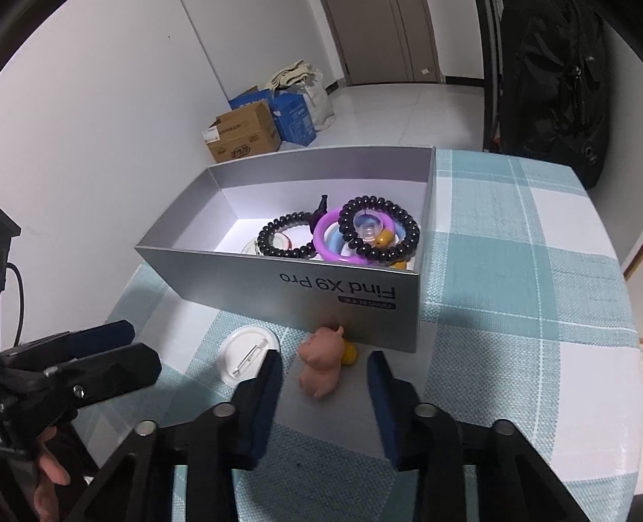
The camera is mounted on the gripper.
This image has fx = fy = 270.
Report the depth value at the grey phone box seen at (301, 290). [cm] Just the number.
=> 11.5
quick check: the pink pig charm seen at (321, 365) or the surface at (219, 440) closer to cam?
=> surface at (219, 440)
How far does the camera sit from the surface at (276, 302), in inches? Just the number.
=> 5.2
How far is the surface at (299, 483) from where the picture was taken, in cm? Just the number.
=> 9.4
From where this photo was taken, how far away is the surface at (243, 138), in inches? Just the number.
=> 38.9
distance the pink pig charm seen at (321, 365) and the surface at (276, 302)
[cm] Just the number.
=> 3.8
